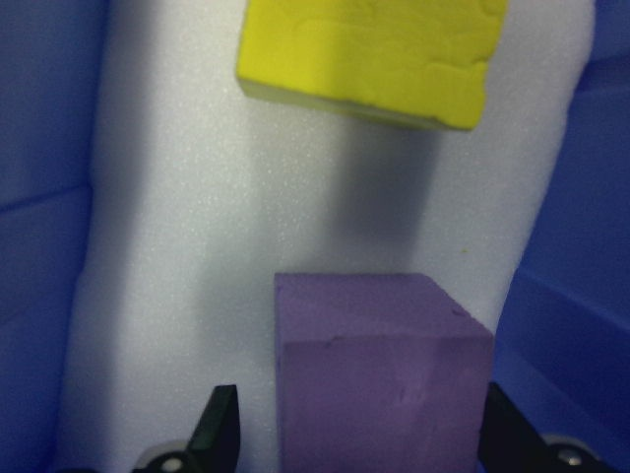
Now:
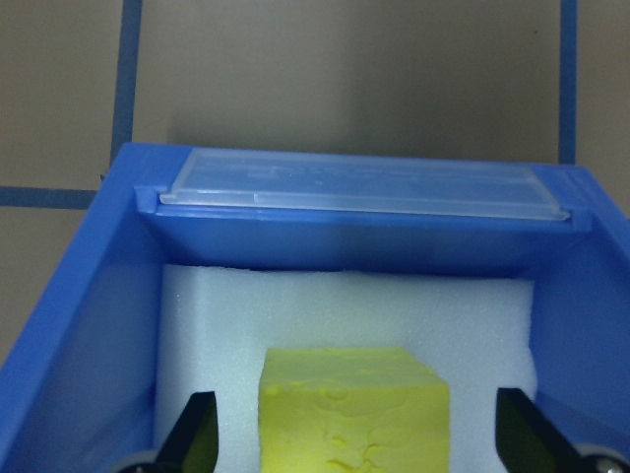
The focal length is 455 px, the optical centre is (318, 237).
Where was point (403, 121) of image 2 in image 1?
out of view
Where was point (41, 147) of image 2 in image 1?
out of view
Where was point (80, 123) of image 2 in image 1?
out of view
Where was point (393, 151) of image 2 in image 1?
out of view
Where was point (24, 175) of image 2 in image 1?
out of view
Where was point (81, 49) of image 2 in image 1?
out of view
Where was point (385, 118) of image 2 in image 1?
out of view
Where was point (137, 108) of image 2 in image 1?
out of view
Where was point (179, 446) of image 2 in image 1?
on the gripper
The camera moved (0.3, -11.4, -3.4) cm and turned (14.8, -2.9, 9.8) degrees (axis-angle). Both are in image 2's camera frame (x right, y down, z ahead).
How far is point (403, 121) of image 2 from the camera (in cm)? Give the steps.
Same point in image 1: out of view, so can't triangulate
Depth by eye ≈ 24.8 cm
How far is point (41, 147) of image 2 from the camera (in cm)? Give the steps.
Same point in image 1: out of view, so can't triangulate
Depth by eye ≈ 23.5 cm
